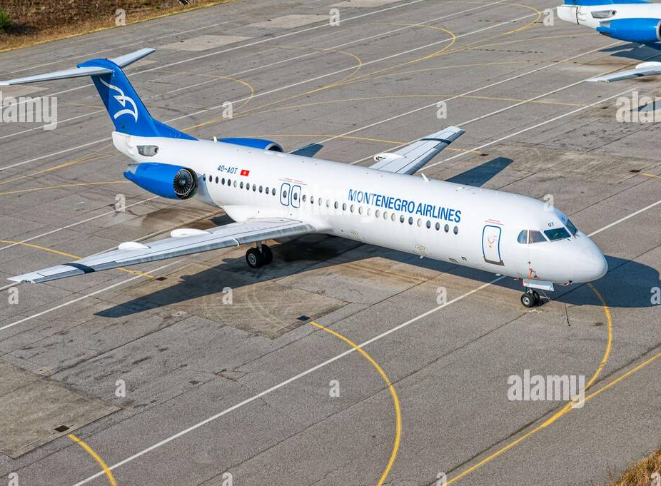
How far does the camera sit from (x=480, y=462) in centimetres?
2226

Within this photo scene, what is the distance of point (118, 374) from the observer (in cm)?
2763

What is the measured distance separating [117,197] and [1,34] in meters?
42.9

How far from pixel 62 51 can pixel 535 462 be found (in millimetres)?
59437

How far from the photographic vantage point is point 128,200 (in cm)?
4235

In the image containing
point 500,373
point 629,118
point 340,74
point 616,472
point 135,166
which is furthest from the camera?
point 340,74

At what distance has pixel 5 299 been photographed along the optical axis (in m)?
33.5

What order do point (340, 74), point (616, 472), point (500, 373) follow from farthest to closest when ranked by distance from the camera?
point (340, 74)
point (500, 373)
point (616, 472)

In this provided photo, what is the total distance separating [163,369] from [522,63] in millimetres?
37136

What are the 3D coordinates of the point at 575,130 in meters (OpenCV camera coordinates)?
(11.39, -5.24, 45.47)

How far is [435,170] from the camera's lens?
42022 millimetres

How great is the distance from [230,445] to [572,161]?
23164mm

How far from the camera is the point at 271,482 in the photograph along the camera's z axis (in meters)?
22.1

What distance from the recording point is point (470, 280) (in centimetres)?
3163

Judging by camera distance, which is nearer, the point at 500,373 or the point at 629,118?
the point at 500,373

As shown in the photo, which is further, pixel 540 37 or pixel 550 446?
pixel 540 37

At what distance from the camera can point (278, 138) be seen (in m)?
48.9

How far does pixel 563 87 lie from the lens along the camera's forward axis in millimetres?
52511

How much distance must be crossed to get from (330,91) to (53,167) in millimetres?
16861

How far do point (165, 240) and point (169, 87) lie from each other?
99.6 ft

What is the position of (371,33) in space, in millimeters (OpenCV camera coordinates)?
(2924, -14897, 69770)

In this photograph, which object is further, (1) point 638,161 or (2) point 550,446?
(1) point 638,161

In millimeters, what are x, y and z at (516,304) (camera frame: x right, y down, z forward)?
(5610, 1852, 29578)
